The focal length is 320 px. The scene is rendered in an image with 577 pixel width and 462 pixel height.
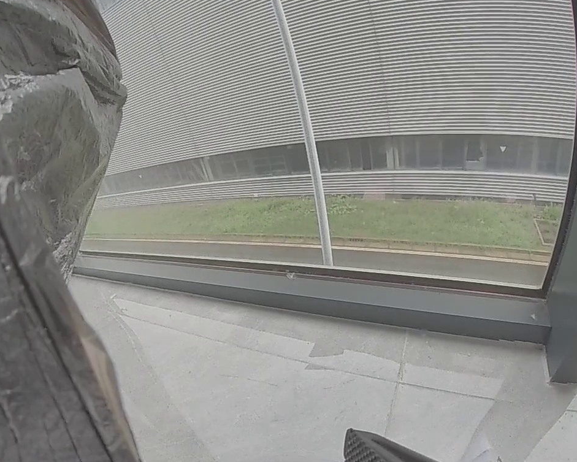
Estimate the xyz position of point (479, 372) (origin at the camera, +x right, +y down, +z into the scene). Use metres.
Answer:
(0.322, 0.211, 0.474)

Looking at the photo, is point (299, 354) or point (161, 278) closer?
point (299, 354)

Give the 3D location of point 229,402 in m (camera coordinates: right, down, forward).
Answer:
(-0.090, 0.293, 0.493)

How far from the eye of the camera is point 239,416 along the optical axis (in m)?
0.468

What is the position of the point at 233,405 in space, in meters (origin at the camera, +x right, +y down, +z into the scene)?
(-0.082, 0.294, 0.487)

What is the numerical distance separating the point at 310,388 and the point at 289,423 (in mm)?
72

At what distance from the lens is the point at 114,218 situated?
2.765 feet

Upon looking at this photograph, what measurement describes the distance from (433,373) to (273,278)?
0.373 meters

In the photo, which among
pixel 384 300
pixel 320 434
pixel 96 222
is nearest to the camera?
pixel 320 434

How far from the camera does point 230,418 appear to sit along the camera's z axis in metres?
0.465

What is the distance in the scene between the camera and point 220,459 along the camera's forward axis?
0.402 metres

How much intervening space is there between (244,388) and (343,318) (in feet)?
0.777

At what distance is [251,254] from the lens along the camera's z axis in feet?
2.452

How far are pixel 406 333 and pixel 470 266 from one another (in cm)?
16.8

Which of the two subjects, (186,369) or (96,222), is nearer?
(186,369)

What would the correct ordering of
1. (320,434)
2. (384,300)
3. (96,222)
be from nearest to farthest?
(320,434), (384,300), (96,222)

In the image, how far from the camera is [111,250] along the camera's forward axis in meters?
0.950

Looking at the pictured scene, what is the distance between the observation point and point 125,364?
0.591 m

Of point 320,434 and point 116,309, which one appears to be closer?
point 320,434

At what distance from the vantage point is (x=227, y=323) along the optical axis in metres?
0.668

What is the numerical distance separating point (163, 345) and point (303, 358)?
0.312m

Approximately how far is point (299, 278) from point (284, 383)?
0.238 m

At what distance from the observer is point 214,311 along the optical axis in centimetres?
70.5
